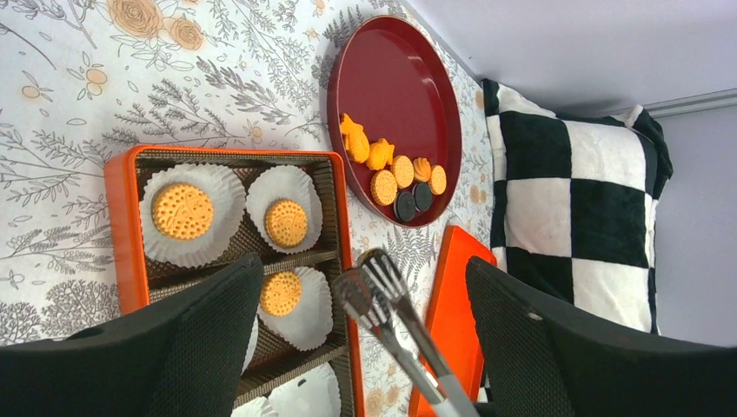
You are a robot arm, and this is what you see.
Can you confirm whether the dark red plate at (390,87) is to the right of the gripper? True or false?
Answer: True
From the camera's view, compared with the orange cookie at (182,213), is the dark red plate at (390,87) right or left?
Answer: Right
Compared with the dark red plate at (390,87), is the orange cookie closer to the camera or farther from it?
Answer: Closer
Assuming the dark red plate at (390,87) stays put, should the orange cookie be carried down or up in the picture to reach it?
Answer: Up
